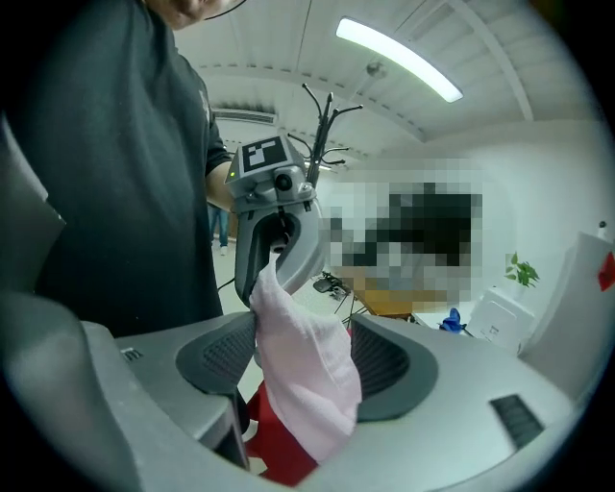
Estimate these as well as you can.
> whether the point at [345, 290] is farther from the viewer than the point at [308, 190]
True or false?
true
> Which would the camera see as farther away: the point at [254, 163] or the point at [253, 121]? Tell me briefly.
The point at [253, 121], by depth.
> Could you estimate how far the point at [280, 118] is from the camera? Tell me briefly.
Somewhere near 247.0 centimetres.
